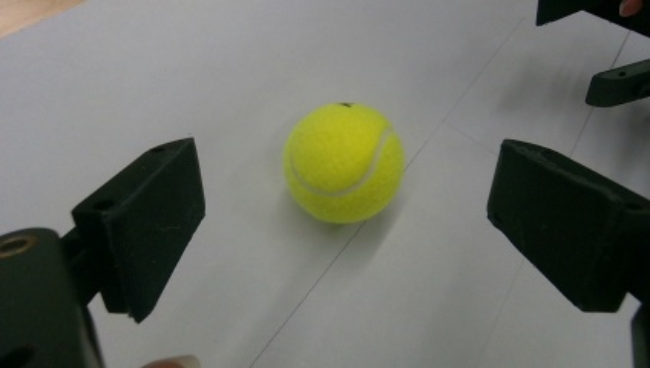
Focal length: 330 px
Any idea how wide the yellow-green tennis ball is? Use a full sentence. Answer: The breadth of the yellow-green tennis ball is about 6.0cm.
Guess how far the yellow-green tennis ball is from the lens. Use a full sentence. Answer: The depth at the yellow-green tennis ball is 15.5cm.
